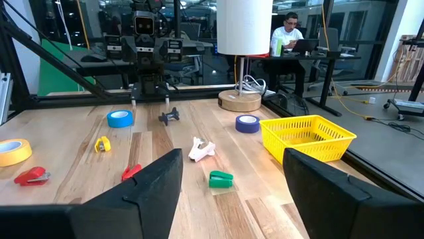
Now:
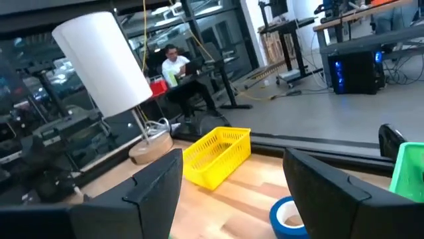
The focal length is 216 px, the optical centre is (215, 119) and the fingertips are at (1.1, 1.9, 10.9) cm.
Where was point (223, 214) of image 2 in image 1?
[288, 195]
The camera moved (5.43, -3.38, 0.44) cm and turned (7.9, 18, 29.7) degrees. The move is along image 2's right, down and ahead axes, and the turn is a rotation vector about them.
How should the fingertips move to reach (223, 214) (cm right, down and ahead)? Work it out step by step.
Match in image 1: (288, 195)
Lens distortion: small
Corrected for the turn = (288, 195) rotated by (-7.9, -18, -29.7) degrees = (256, 193)
Shift in x = 256 - 223 = 33 px
Pixels from centre = 256 - 215 = 41 px
Depth = (focal length * move right - pixels from centre * move ahead) / shift = (216 * 5.43 - 41 * 0.44) / 33 = (1172.88 - 18.04) / 33 = 1154.84 / 33 = 35.0 cm
Right of the camera = (x - centre x) * depth / focal length = (223 - 215) * 35.0 / 216 = 1.3 cm
Down from the camera = (y - centre y) * depth / focal length = (214 - 119) * 35.0 / 216 = 15.4 cm
Offset = (right, down, depth) - fingertips = (1.3, 15.4, 35.0) - (1.1, 1.9, 10.9) = (0.2, 13.5, 24.1) cm
Between the fingers? no
